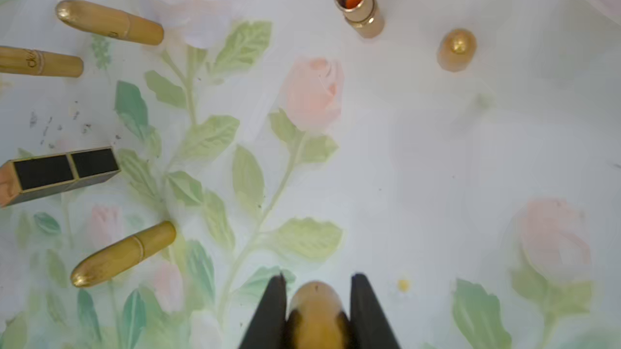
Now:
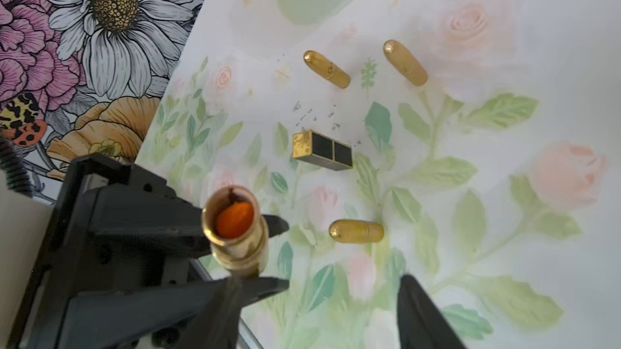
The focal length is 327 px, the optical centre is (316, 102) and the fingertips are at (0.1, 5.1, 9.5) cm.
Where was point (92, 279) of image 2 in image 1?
out of view
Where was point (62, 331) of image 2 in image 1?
out of view
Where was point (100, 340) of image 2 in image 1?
out of view
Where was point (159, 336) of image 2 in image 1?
out of view
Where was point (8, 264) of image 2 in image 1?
out of view
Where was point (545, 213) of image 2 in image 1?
[306, 140]
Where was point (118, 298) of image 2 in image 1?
out of view
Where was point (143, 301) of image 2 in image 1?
out of view
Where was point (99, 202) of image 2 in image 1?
out of view
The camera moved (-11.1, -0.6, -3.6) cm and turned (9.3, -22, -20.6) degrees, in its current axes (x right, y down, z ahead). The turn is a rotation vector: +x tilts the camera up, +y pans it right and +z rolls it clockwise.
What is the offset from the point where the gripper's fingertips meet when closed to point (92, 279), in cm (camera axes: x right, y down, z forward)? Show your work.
In image 1: out of view, so can't triangulate
Depth by eye ≈ 13.4 cm
Right of the camera ≈ -9.2 cm
Down from the camera ≈ 6.8 cm
Offset = (right, down, depth) - fingertips = (-9.2, 6.8, 13.4) - (0.1, 5.1, 9.5) = (-9.3, 1.7, 3.9) cm
Is that point where the fingertips would close? no
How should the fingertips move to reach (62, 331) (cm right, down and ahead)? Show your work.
In image 1: out of view, so can't triangulate
Depth by eye ≈ 12.0 cm
Right of the camera ≈ -9.4 cm
Down from the camera ≈ 7.8 cm
Offset = (right, down, depth) - fingertips = (-9.4, 7.8, 12.0) - (0.1, 5.1, 9.5) = (-9.5, 2.7, 2.5) cm
Is that point where the fingertips would close? no
